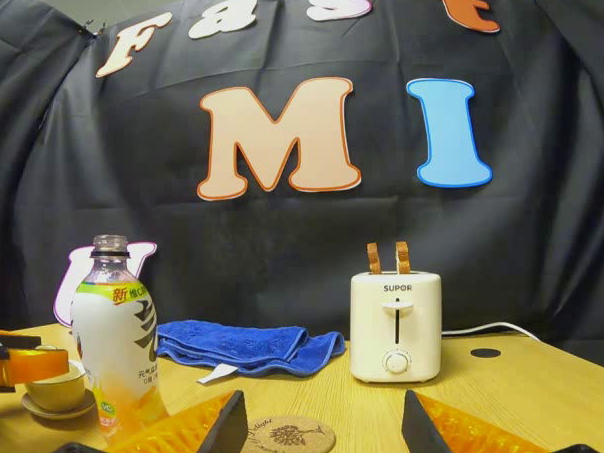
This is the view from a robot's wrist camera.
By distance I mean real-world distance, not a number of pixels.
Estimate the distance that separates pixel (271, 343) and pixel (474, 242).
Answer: 47.8 centimetres
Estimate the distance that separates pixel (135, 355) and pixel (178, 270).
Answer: 55.5 centimetres
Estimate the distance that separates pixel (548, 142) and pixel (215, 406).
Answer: 82.8 centimetres
